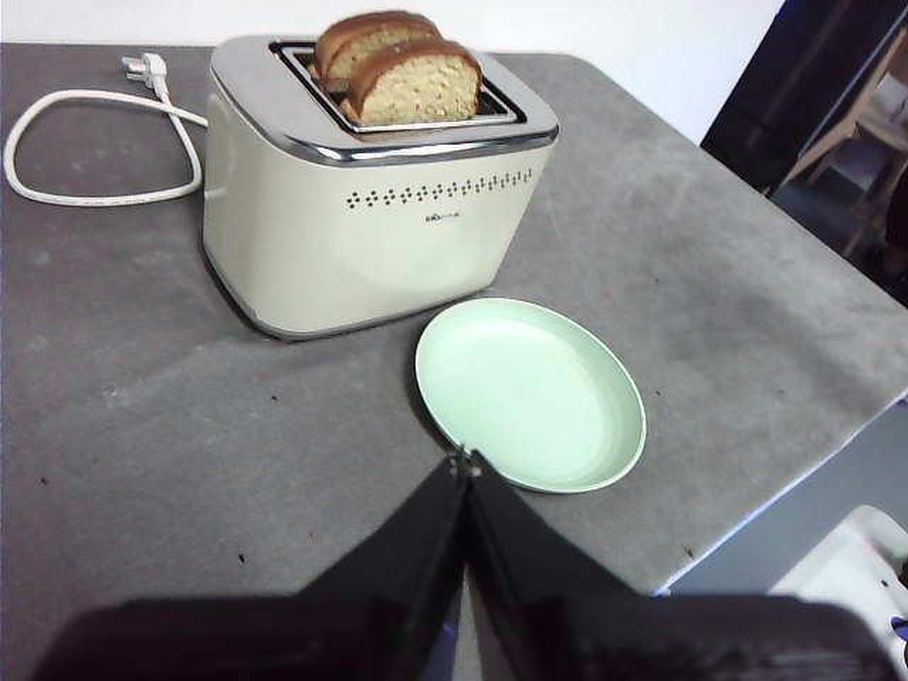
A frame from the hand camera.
To line up with the pale mint-green plate located at (521, 386), the gripper must shift right.
In the wrist camera view, aligning the jaws with the bread located at (414, 81) takes a move of 0.032 m to the left and 0.083 m up.
The lateral offset of the toaster located at (345, 226) from the gripper fingertips is 0.079 m to the left.
The bread located at (414, 81) has a depth from the camera of 0.417 m.
